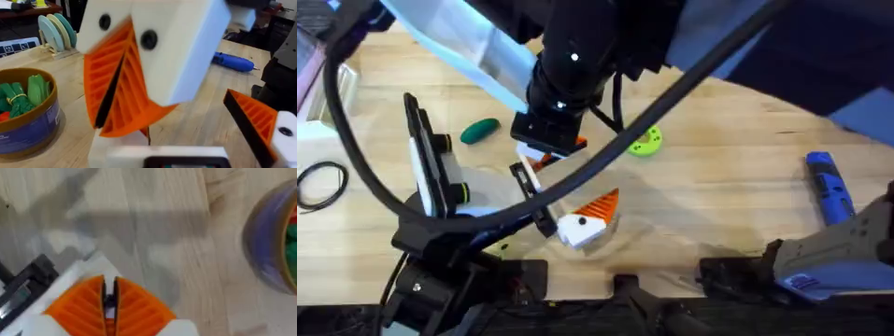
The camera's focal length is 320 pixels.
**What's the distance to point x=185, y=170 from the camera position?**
Roughly 38.1 cm.

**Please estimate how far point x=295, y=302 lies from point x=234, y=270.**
It's about 8.7 cm.

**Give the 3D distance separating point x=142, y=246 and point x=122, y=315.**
About 22.6 cm apart.

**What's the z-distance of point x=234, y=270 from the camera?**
That's 40.0 cm.

